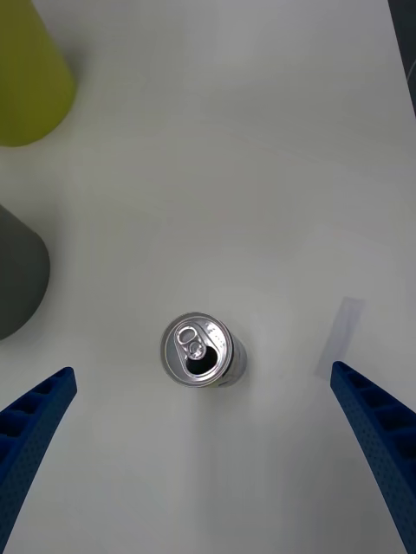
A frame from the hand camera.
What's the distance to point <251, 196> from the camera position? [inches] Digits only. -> 15.0
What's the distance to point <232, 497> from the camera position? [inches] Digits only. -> 11.7
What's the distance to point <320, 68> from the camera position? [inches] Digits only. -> 16.4
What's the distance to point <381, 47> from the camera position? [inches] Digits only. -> 16.1
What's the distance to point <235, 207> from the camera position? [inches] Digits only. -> 15.0
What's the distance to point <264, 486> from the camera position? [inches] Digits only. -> 11.6
